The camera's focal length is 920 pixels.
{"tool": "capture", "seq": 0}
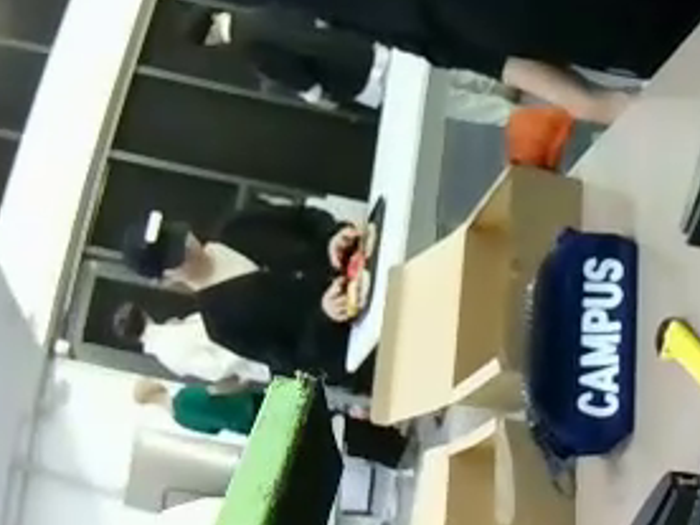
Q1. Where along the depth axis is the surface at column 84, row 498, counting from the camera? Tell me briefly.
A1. Approximately 5.90 metres.

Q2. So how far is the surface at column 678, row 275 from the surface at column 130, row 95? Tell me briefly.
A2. Around 6.10 metres, point to point.

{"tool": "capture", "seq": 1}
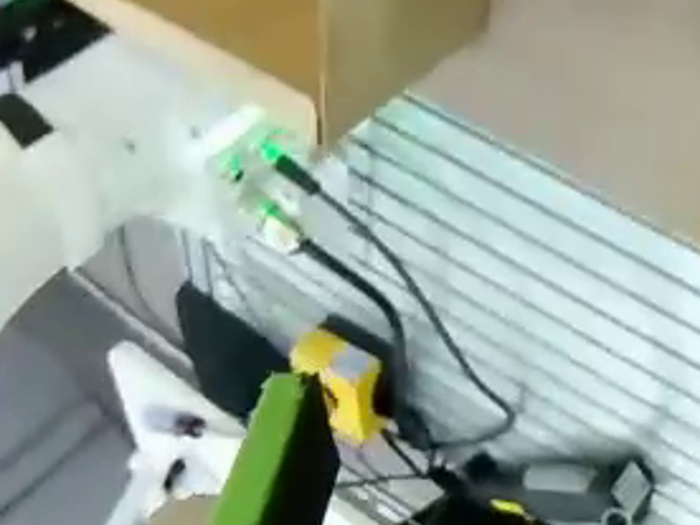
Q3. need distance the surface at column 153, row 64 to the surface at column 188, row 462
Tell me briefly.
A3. approx 0.48 metres

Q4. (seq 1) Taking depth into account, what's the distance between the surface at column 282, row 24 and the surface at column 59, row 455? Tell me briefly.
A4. 2.88 metres or so.

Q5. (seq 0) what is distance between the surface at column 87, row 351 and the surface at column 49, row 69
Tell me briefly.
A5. approx 1.99 metres

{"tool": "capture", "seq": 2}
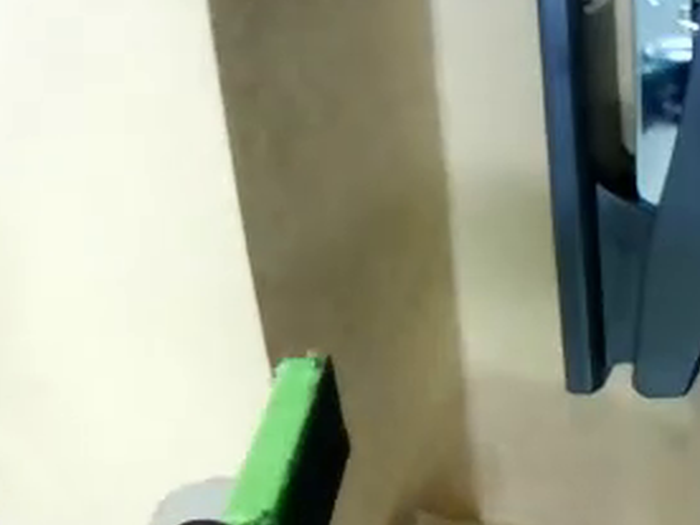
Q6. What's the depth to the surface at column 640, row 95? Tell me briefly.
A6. About 0.21 metres from the camera.

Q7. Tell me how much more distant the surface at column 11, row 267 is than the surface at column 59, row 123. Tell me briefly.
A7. Looks like 0.04 metres.

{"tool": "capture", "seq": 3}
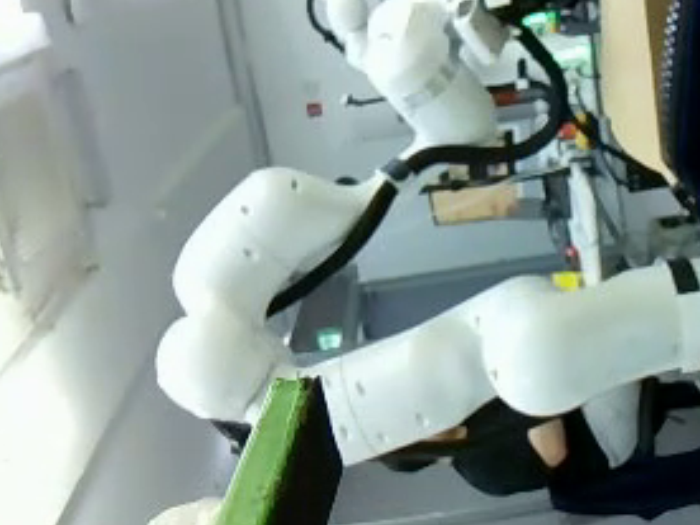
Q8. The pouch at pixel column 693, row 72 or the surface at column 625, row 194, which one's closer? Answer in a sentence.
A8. The nearer one is the pouch at pixel column 693, row 72.

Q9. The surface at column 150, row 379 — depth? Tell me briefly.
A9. Estimated at 3.83 metres.

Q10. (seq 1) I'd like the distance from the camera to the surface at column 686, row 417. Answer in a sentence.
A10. Its depth is about 0.58 metres.

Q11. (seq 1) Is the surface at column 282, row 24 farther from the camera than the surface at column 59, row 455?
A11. no

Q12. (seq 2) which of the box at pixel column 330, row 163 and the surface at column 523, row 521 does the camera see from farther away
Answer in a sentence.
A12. The surface at column 523, row 521 is farther.

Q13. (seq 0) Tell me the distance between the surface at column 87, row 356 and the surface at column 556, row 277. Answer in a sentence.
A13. They're about 5.87 metres apart.

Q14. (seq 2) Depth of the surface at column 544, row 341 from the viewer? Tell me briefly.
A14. 0.26 metres, roughly.

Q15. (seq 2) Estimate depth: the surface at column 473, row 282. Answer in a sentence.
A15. It's about 0.27 metres away.

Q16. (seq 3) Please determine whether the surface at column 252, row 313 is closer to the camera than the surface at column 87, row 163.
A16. yes

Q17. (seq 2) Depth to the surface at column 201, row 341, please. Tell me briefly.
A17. Maybe 0.22 metres.

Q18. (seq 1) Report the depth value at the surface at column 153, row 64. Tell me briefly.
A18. 0.58 metres from the camera.

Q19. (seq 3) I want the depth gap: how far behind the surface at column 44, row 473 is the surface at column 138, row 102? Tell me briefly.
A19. 1.25 metres, approximately.

